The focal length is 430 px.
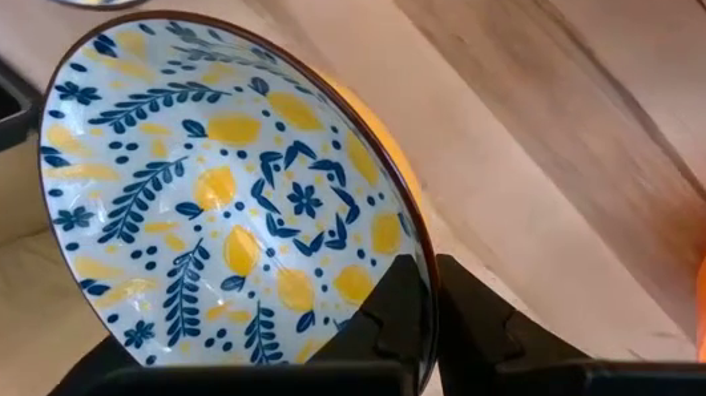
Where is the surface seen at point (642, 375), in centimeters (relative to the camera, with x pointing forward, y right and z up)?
(3.3, 2.4, -1.5)

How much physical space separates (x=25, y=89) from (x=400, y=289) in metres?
0.27

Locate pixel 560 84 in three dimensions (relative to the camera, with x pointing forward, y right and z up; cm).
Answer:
(16.2, 8.1, 4.4)

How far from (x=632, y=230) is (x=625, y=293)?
38 millimetres

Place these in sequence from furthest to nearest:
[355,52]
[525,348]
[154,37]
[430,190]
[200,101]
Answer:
[430,190] > [355,52] > [200,101] > [154,37] > [525,348]

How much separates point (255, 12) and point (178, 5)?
4.0 cm

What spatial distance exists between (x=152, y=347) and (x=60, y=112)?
0.09 metres

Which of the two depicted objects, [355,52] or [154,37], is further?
[355,52]

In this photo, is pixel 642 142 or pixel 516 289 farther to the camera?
pixel 516 289

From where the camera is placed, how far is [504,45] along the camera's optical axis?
0.16 metres

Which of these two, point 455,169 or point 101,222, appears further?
point 455,169

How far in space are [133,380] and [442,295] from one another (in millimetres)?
59

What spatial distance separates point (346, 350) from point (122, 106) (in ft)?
0.40

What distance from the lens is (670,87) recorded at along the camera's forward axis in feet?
0.48

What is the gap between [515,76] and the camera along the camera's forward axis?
16.7 centimetres

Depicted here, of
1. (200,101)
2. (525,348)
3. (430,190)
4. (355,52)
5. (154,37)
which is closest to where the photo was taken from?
(525,348)

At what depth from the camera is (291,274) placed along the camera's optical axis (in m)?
0.17

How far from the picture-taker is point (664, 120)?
154 mm

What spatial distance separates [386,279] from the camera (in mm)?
89

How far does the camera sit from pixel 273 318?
0.541 feet

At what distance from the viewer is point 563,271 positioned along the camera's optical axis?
0.677ft

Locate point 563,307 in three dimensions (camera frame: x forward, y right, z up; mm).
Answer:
(218, 111, -58)

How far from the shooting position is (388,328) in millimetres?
67
